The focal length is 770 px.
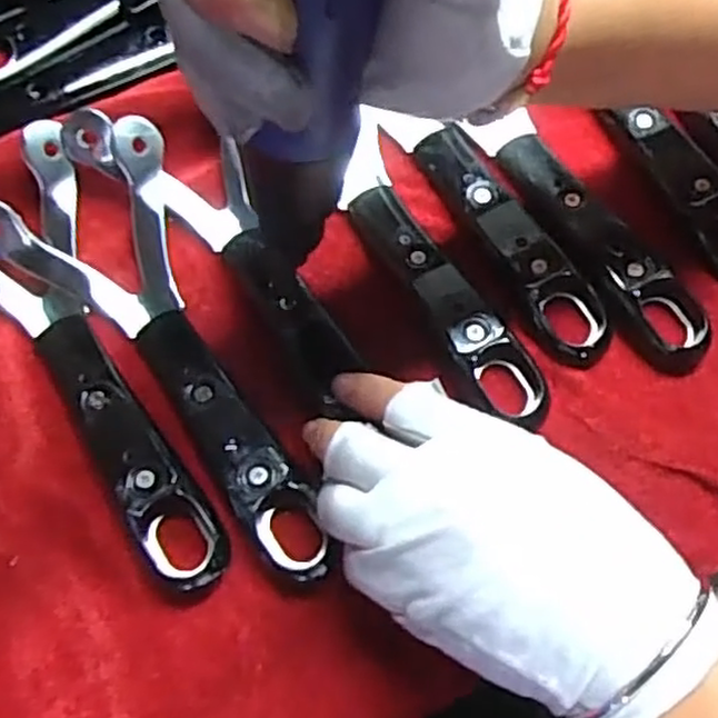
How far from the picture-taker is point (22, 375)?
1.032 feet

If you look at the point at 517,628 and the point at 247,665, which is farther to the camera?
the point at 247,665

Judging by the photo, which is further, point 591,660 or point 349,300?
point 349,300

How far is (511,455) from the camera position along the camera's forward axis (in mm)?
242

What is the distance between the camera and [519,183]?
0.338 m

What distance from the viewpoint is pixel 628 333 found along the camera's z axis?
322mm

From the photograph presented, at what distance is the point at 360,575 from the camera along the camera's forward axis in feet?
0.797

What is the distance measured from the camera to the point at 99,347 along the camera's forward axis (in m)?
0.318

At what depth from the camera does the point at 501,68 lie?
21.5 centimetres

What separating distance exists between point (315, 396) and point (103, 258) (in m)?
0.114

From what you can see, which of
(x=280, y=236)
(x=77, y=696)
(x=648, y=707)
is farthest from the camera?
(x=280, y=236)

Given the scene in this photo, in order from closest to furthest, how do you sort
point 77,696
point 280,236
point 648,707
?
point 648,707 → point 77,696 → point 280,236

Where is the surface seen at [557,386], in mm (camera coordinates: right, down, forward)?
(82, 11, 316)

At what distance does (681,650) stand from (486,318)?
14.4 centimetres

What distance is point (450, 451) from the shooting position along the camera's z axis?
0.241 m

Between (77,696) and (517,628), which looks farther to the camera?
(77,696)

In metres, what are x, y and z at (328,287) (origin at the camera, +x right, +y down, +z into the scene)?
(-0.013, -0.031, 0.333)

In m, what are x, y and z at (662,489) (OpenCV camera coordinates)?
(0.121, 0.052, 0.304)

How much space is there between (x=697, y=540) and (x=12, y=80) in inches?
14.01

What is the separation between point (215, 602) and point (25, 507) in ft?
0.271

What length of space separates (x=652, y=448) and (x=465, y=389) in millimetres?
78

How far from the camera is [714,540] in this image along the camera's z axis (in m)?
0.298

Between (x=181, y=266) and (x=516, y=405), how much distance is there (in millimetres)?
156
